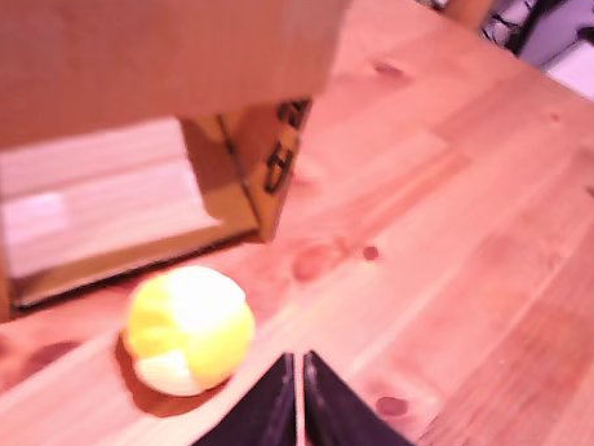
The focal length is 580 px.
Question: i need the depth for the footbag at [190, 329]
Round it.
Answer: About 24 centimeters from the camera.

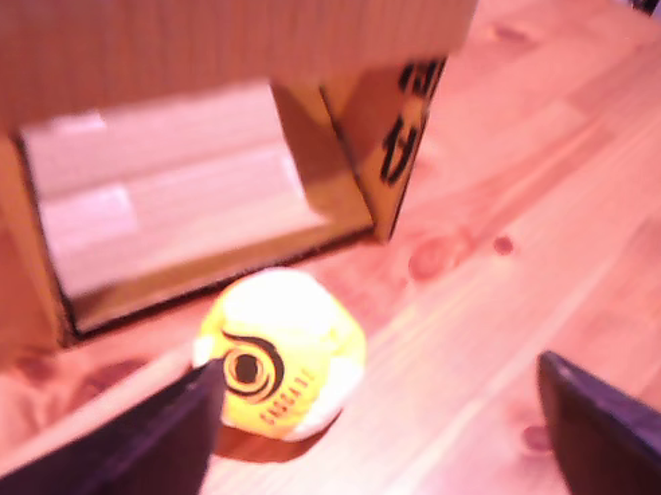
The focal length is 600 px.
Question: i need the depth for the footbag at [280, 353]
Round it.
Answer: About 19 centimeters from the camera.

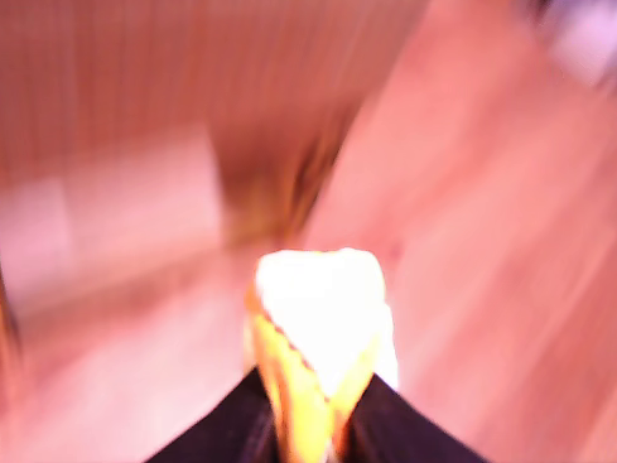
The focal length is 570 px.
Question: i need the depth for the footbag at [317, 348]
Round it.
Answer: About 10 centimeters from the camera.

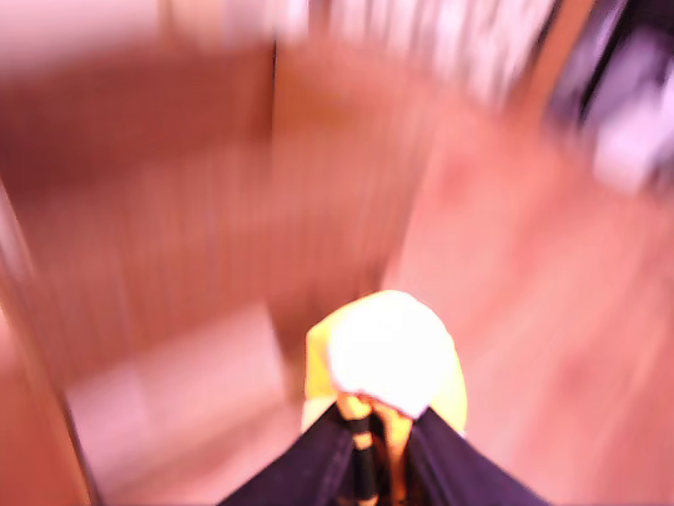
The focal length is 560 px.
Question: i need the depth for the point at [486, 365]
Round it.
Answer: About 36 centimeters from the camera.

